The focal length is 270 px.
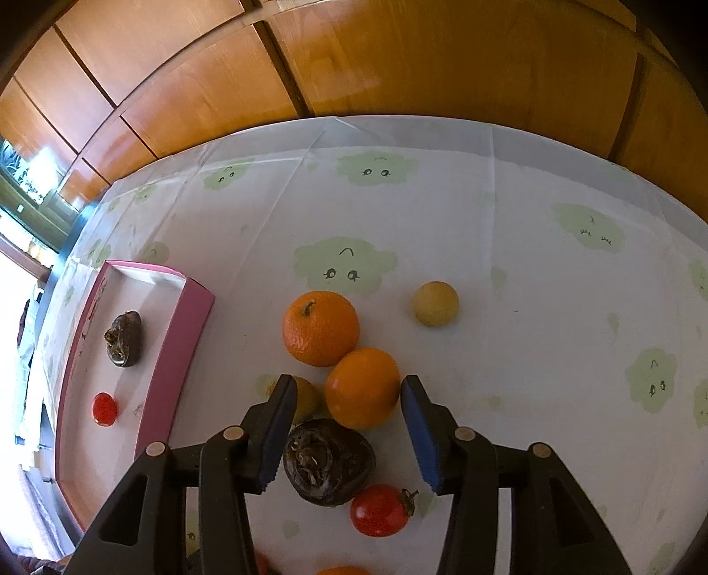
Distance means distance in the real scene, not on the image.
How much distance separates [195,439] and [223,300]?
103 millimetres

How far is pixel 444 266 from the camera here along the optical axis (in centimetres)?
15.3

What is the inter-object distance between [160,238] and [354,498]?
0.304 m

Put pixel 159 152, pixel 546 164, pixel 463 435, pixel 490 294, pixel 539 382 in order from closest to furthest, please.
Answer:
pixel 463 435 < pixel 539 382 < pixel 490 294 < pixel 546 164 < pixel 159 152

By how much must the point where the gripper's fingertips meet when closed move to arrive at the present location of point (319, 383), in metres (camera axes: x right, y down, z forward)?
(-0.018, 0.005, 0.016)

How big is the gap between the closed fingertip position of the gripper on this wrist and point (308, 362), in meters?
0.024

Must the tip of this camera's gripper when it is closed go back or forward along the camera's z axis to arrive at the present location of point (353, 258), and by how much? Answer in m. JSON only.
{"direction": "forward", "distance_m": 0.041}

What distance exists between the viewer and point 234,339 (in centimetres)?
16.9

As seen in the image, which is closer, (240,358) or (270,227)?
(240,358)

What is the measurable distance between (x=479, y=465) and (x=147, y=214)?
1.377ft

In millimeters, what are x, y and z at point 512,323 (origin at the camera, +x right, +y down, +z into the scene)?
(90, 8, 131)

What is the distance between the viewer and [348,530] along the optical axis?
0.109 meters

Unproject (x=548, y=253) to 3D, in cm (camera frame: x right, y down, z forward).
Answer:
(12.9, -3.6, 13.8)

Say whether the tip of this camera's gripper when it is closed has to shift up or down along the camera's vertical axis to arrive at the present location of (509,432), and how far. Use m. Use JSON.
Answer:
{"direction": "down", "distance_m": 0.027}

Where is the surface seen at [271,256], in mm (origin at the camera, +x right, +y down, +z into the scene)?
(-56, -37, 187)

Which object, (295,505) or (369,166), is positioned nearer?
(295,505)

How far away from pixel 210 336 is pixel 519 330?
0.649ft

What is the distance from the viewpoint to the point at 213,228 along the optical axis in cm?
21.9

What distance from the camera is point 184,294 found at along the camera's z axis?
156 mm

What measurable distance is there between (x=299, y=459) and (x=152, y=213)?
1.147 ft

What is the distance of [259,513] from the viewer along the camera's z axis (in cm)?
12.0

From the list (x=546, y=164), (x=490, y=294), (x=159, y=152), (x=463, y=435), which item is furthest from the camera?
(x=159, y=152)

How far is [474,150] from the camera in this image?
183mm

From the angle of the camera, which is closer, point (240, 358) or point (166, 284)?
point (240, 358)

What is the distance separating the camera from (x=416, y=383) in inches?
4.30

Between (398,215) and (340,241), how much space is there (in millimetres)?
43

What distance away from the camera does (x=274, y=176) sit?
0.737 ft
